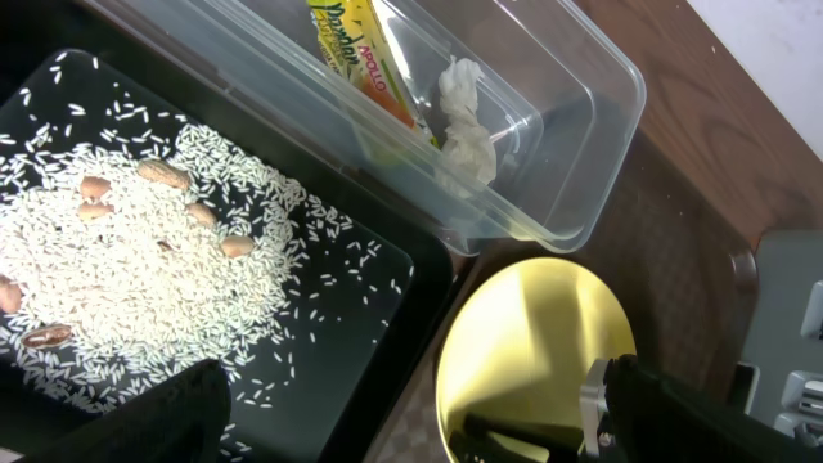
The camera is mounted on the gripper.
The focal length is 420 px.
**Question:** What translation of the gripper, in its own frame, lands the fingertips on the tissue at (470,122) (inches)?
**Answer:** right: 1.5, then up: 0.5, then forward: 8.9

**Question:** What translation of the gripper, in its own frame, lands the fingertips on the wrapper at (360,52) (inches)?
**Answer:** left: 1.4, then up: 2.3, then forward: 9.3

